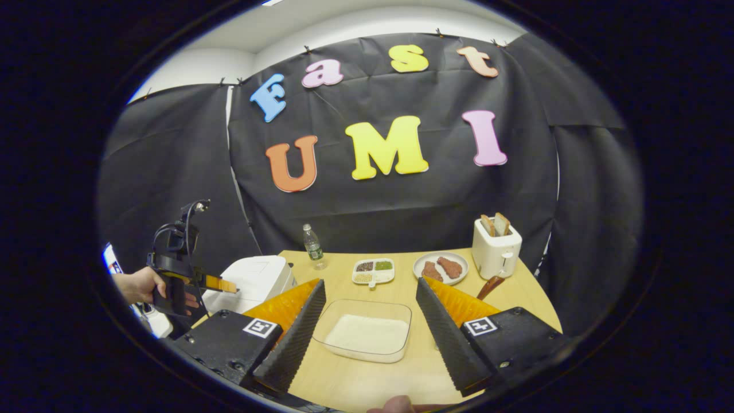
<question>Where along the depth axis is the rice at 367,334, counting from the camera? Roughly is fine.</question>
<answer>36 cm</answer>
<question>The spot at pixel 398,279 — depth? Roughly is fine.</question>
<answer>62 cm</answer>
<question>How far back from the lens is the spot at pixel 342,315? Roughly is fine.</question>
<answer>43 cm</answer>
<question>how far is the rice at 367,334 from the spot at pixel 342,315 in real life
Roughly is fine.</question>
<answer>10 cm</answer>
